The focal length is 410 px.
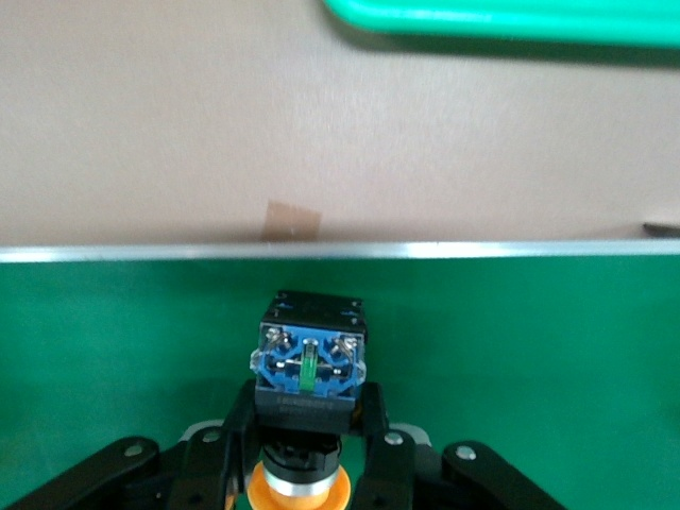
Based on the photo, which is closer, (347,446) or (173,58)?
(347,446)

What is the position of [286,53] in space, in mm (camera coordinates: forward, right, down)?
(206, -28, -102)

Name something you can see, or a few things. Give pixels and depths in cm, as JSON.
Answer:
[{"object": "button", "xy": [309, 368], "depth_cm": 13.1}]

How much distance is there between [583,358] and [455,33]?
5.93 inches

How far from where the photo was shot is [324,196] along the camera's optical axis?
0.218 metres

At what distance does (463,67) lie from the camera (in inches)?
8.09

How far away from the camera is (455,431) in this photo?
0.171 m

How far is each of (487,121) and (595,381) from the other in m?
0.132

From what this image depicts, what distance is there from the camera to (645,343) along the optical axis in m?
0.162

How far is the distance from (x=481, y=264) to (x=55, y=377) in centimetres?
17.7

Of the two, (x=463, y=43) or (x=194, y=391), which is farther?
(x=463, y=43)

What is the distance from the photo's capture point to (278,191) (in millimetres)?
218

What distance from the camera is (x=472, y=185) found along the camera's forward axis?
0.710 ft

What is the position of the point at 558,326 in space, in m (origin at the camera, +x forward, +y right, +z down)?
(0.161, 0.085, 0.028)

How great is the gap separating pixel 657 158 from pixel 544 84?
7.2cm

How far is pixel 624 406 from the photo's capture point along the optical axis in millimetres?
169

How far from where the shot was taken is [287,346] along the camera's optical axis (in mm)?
133

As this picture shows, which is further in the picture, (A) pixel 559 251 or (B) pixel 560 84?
(B) pixel 560 84
